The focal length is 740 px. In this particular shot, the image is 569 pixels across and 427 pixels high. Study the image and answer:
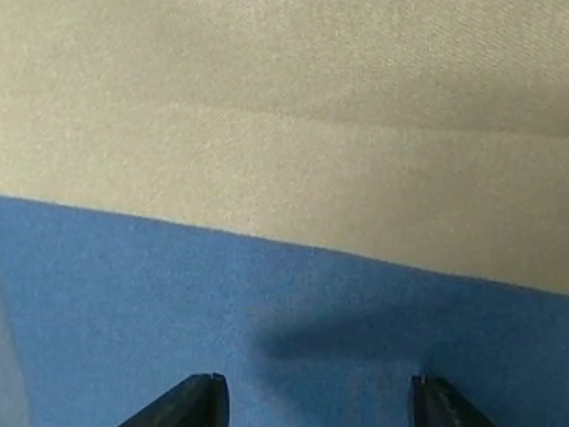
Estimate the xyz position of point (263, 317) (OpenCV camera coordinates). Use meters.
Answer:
(-0.004, 0.022, 0.151)

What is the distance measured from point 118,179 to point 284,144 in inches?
1.54

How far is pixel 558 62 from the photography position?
0.361ft

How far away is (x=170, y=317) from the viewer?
16.2cm

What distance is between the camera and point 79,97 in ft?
0.50

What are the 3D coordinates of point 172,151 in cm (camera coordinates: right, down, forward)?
(-2.2, -1.2, 14.7)

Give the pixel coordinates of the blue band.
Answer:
[349, 344]

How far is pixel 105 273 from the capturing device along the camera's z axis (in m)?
0.17

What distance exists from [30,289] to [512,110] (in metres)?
0.12

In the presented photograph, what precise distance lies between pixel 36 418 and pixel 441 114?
13.7 centimetres

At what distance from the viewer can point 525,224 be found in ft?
0.40

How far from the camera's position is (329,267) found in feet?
0.46

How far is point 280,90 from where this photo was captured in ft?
0.44

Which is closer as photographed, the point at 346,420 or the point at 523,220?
the point at 523,220

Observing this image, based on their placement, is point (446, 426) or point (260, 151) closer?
point (446, 426)

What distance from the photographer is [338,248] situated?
0.453ft

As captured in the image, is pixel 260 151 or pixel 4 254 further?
pixel 4 254
